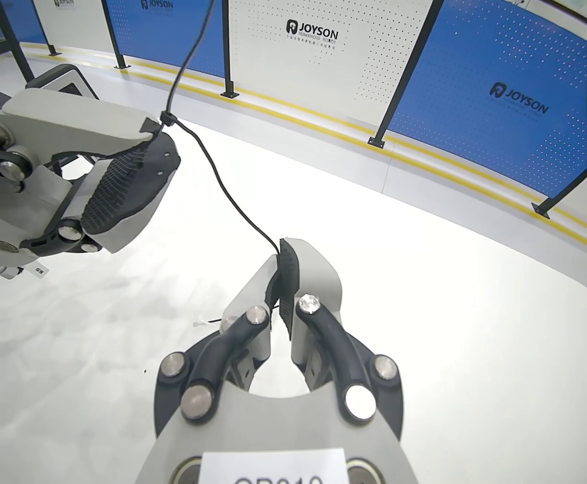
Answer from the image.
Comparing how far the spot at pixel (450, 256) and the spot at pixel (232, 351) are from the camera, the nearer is the spot at pixel (232, 351).
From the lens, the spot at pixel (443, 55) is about 1297 millimeters away.
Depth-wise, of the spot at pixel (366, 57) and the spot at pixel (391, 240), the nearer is the spot at pixel (391, 240).
